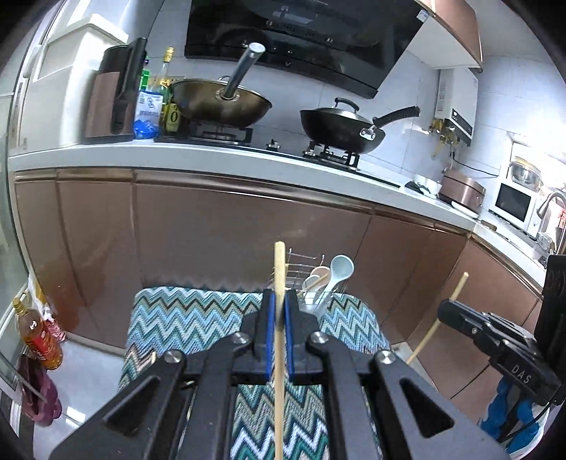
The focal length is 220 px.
depth order the spot at x=301, y=53 vs the spot at x=101, y=308 - farther:
spot at x=301, y=53
the spot at x=394, y=364 distance to camera (inches):
2.3
d(the spot at x=216, y=191, the spot at x=269, y=368) (inches):
15.7
the spot at x=388, y=76 observed depth (inches):
32.8
